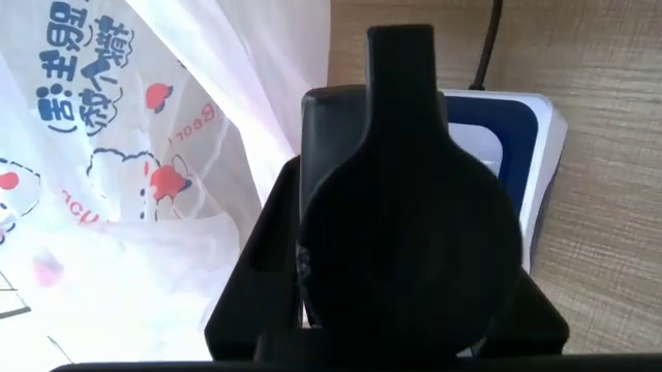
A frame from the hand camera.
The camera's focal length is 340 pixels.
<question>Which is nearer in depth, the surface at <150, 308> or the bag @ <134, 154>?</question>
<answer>The surface at <150, 308> is the nearer one.</answer>
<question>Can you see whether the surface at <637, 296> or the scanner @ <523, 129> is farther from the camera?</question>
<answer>The surface at <637, 296> lies farther out.</answer>
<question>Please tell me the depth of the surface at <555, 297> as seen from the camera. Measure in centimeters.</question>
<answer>It's roughly 18.6 centimeters from the lens.</answer>
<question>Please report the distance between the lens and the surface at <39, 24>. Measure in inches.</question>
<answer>About 8.8 inches.</answer>
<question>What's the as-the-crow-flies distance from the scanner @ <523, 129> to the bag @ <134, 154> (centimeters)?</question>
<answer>That's roughly 32.6 centimeters.</answer>
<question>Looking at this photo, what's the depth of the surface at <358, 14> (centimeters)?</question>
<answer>I'd say 25.5 centimeters.</answer>
